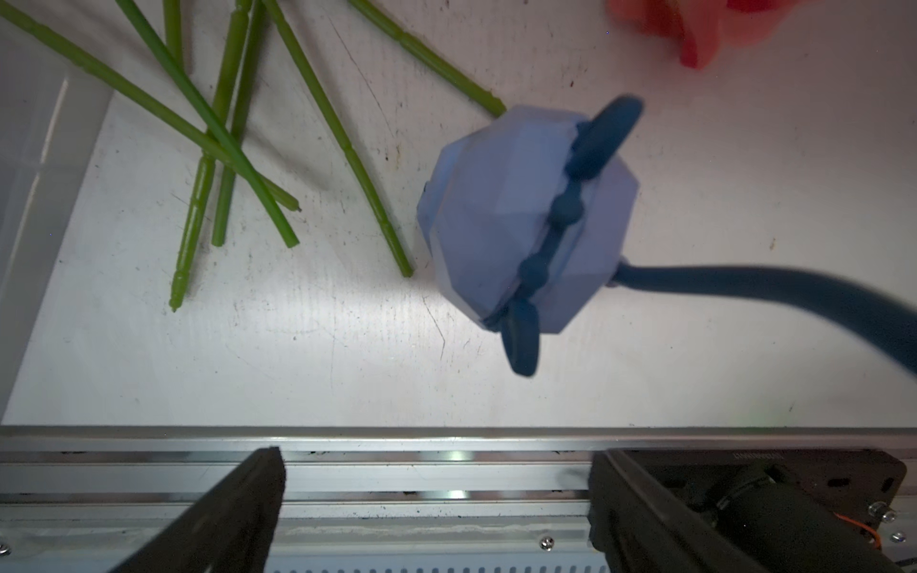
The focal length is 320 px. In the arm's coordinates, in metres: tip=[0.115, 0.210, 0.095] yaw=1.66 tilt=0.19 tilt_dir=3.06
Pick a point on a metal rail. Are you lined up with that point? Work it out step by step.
Metal rail: at (447, 475)
Going straight down, the gripper lands at: (439, 333)
Offset right in the picture ≈ 0.005 m
Offset up in the picture ≈ -0.094 m
Picture right, in the arm's axes = (cos(yaw), sin(yaw)) = (cos(1.66), sin(1.66)) = (-0.089, 0.996)
Picture up, in the arm's axes = (-sin(yaw), cos(yaw)) = (-0.996, -0.089)
Move = offset right * picture right + offset up * picture up = 0.005 * (-0.089, 0.996) + (-0.094) * (-0.996, -0.089) = (0.093, 0.013) m
New position = tip + move = (0.115, 0.210) + (0.093, 0.013) = (0.208, 0.223) m
Distance to move = sqrt(0.093^2 + 0.013^2) = 0.094 m
Lined up (within 0.02 m)? 0.094 >= 0.02, so no
